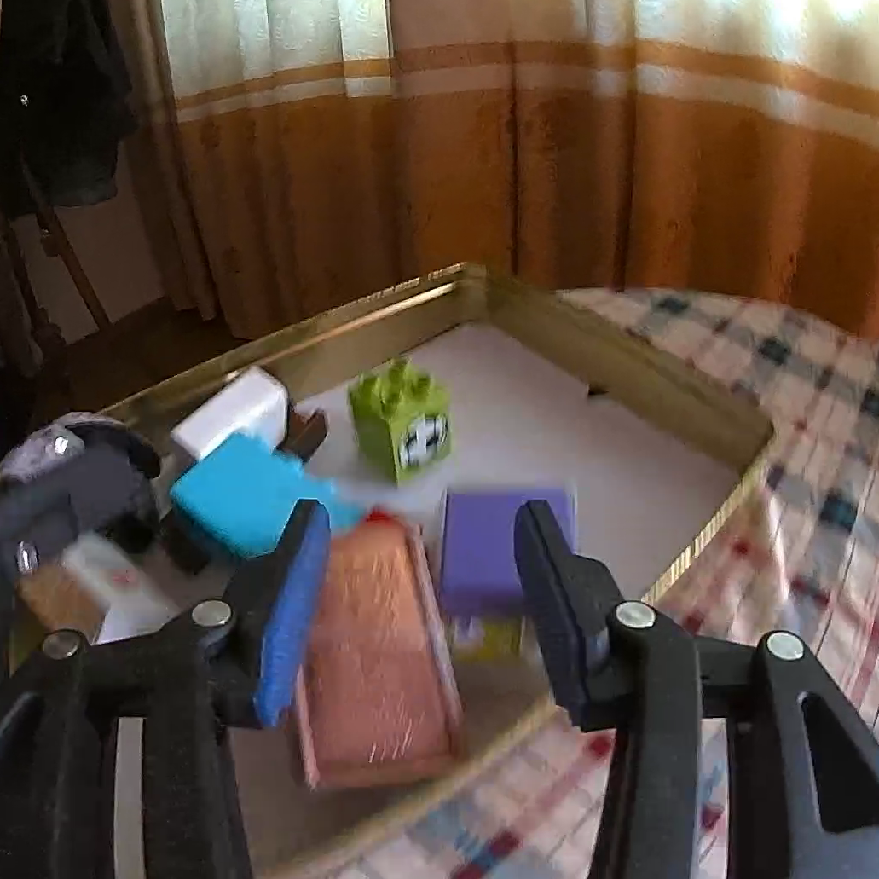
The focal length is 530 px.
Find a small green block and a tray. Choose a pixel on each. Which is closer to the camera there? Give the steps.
Small green block: pixel (401, 408), depth ≈ 21.2 cm
Tray: pixel (557, 396), depth ≈ 26.4 cm
Comparison: 21.2 < 26.4
Closer: small green block
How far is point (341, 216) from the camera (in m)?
0.974
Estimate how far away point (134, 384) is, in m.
1.359
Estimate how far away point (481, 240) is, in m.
0.736
